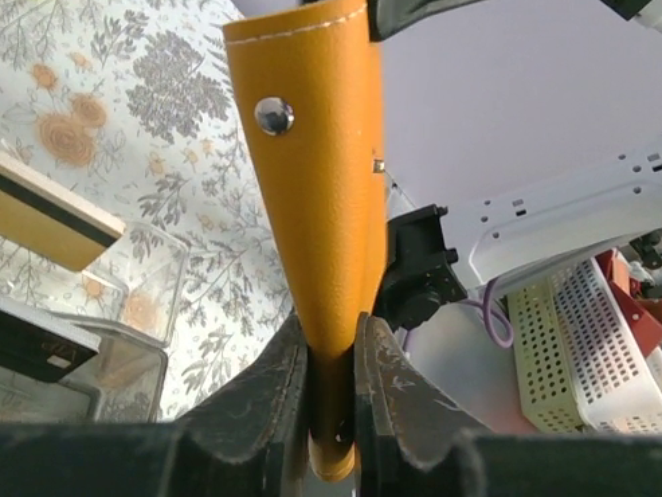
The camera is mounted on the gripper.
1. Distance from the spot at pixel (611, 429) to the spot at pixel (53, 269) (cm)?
approximately 70.4 cm
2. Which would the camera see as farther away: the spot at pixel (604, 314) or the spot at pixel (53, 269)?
the spot at pixel (604, 314)
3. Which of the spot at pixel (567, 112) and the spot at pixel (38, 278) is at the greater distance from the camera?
the spot at pixel (567, 112)
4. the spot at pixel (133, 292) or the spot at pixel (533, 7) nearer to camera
the spot at pixel (133, 292)
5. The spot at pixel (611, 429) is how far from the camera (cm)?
approximately 74.9 cm
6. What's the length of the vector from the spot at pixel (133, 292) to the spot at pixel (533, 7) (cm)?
approximately 55.7 cm
